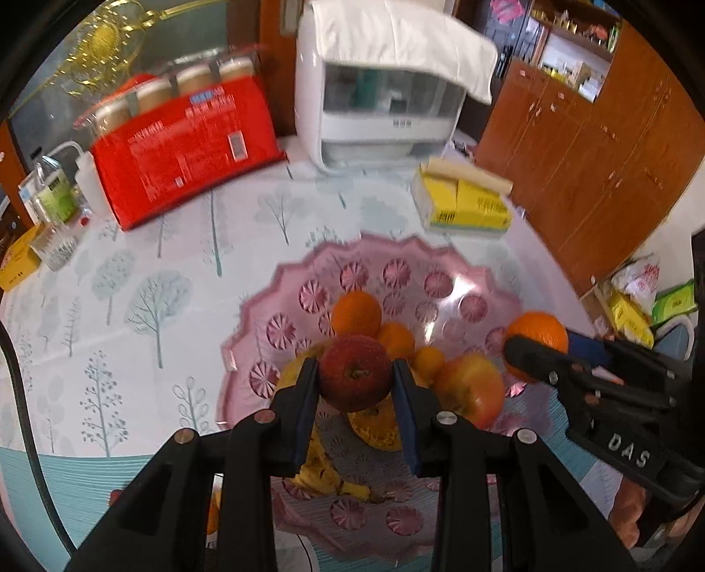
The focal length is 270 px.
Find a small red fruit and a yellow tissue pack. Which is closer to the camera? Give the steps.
Small red fruit: pixel (353, 366), depth ≈ 10.7 cm
Yellow tissue pack: pixel (454, 195), depth ≈ 32.7 cm
Comparison: 10.7 < 32.7
Answer: small red fruit
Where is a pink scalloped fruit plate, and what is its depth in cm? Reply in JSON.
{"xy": [451, 302], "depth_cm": 26.0}
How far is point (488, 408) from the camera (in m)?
0.172
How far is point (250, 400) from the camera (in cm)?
17.6
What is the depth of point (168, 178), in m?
0.292
